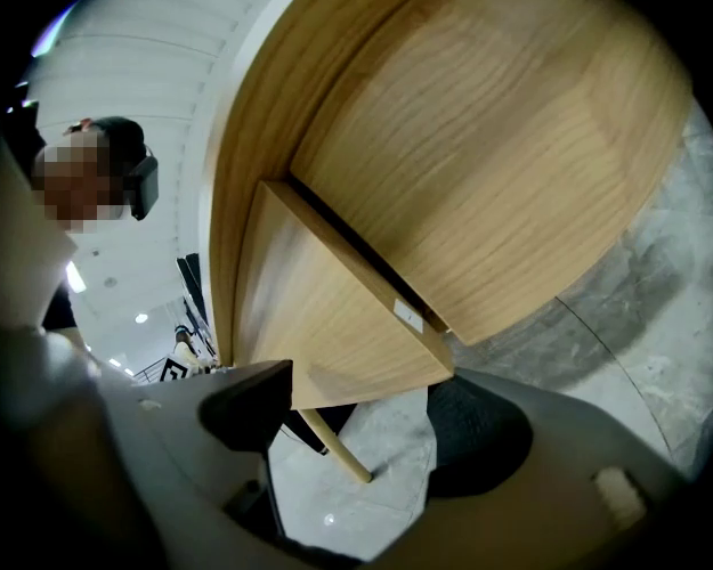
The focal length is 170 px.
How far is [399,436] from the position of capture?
38.7 cm

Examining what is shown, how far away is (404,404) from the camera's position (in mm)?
496

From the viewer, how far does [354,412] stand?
0.66 m

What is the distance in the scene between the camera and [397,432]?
406 millimetres

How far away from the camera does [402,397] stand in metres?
0.54

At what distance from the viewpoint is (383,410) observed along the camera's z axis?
542 mm

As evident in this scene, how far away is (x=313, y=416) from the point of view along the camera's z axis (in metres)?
0.33

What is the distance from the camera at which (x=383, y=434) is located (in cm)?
43.2
